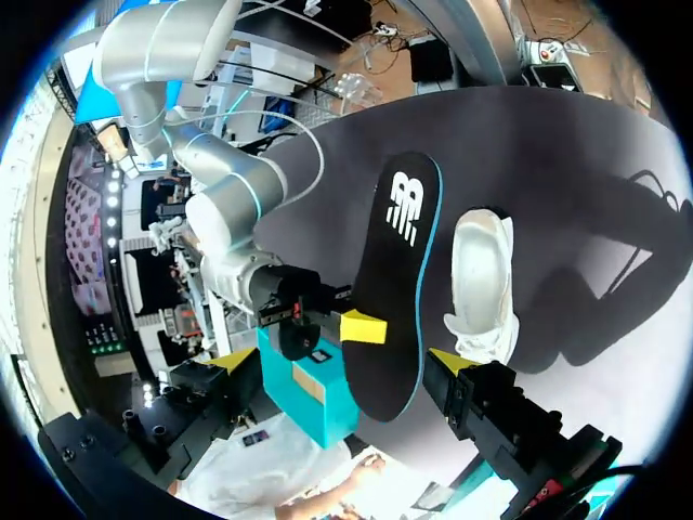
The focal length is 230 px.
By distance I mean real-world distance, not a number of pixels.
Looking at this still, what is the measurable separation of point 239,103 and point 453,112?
4.216 meters

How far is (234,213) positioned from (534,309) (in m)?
0.498

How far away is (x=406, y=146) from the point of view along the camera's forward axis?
1.347ft

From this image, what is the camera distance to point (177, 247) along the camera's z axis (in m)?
4.656

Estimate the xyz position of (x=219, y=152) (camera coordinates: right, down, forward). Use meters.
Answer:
(-0.228, -0.206, 0.336)

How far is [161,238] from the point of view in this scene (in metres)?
2.162

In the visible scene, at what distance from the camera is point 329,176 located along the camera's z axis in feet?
1.902

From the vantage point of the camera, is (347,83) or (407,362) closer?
(407,362)

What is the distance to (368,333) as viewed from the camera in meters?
0.193

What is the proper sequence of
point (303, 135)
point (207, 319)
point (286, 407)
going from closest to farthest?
point (303, 135)
point (286, 407)
point (207, 319)

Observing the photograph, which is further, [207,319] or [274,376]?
[207,319]

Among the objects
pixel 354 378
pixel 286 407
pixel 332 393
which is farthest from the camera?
pixel 286 407

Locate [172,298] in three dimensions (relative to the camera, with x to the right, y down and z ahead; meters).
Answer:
(-4.633, 0.890, 4.875)

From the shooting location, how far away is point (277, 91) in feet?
5.029

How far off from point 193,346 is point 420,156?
7.484m

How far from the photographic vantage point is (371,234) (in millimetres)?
199

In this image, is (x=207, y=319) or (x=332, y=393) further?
(x=207, y=319)

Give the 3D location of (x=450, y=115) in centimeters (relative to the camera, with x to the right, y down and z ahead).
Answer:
(20.0, -28.2, 32.9)

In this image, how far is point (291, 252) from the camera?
752 mm

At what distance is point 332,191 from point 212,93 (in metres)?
2.001

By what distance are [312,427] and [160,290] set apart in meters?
6.217

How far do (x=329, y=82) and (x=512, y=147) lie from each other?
1895mm

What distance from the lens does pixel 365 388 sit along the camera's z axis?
8.39 inches
